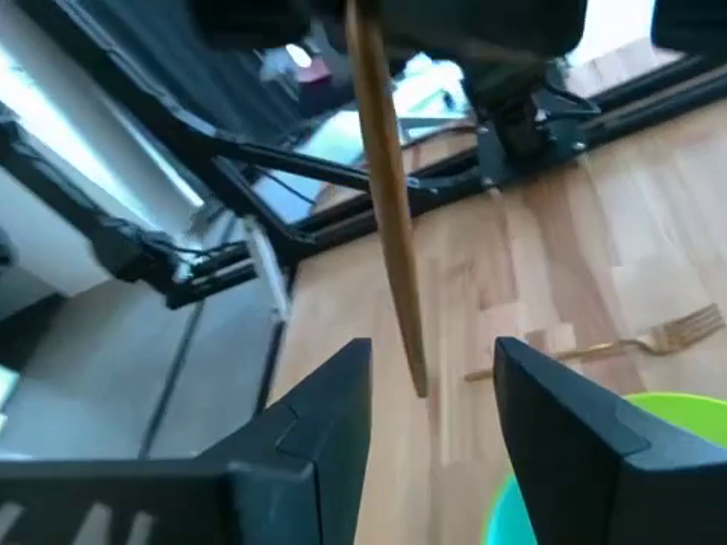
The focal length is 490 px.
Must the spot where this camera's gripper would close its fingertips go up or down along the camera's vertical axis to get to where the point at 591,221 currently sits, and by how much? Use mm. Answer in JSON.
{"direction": "up", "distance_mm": 72}

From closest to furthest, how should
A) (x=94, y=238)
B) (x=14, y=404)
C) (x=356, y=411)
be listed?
(x=356, y=411)
(x=94, y=238)
(x=14, y=404)

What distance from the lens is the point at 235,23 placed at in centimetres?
18.2

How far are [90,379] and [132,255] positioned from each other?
1.794 meters

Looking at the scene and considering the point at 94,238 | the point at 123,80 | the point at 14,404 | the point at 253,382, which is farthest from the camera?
the point at 14,404

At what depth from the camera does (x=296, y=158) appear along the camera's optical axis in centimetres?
62.0

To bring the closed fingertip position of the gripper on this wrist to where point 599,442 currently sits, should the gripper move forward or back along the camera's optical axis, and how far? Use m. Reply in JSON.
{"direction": "back", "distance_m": 0.047}

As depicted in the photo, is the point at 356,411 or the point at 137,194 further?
the point at 137,194

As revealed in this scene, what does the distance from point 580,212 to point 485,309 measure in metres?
0.147

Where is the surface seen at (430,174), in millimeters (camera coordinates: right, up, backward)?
(94, 134, -674)

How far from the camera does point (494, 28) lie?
4.49 inches

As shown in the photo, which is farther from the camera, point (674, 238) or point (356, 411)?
point (674, 238)

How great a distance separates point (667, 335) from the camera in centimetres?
38.6

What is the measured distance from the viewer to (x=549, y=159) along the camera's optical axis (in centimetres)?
56.0

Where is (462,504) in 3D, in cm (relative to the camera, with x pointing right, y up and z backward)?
(8.2, -19.1, -39.8)

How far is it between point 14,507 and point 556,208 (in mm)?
561

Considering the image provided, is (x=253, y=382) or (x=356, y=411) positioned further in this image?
(x=253, y=382)

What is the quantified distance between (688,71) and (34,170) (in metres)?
0.811

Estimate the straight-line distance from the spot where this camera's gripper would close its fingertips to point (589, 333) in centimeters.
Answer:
36.9

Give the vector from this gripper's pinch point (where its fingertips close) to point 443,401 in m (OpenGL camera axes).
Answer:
(0.060, -0.105, -0.359)

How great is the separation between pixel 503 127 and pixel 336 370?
0.538 m

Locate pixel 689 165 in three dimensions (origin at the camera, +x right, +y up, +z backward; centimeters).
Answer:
(32.7, 10.7, -47.1)

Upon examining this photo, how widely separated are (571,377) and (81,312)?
3109mm

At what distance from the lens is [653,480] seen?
0.169ft

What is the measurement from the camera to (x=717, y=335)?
36.5 cm

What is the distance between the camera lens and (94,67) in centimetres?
53.6

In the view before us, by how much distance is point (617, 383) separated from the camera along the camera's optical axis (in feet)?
1.267
